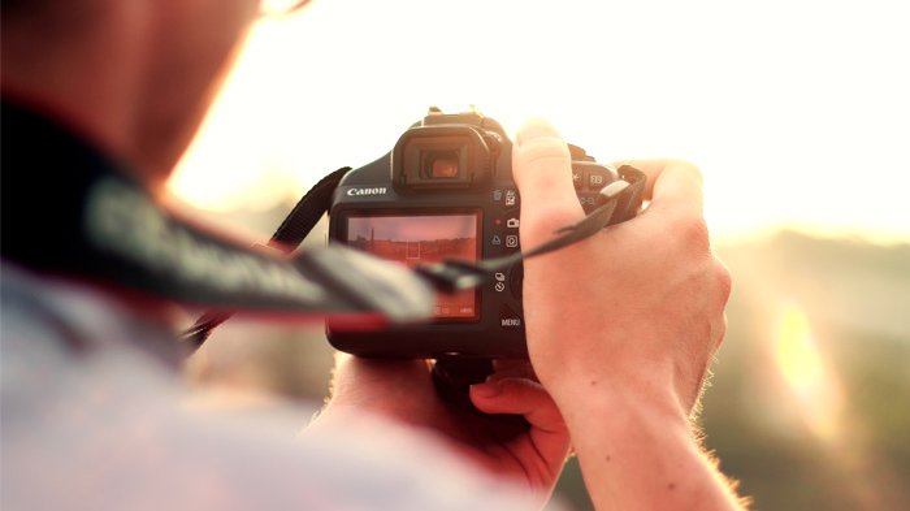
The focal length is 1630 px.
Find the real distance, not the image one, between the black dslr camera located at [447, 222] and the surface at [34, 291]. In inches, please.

13

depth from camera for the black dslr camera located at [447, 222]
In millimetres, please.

670

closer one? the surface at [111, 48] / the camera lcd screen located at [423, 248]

surface at [111, 48]

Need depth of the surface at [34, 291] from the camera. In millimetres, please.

355

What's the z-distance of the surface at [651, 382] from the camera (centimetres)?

56

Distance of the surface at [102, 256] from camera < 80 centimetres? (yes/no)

yes

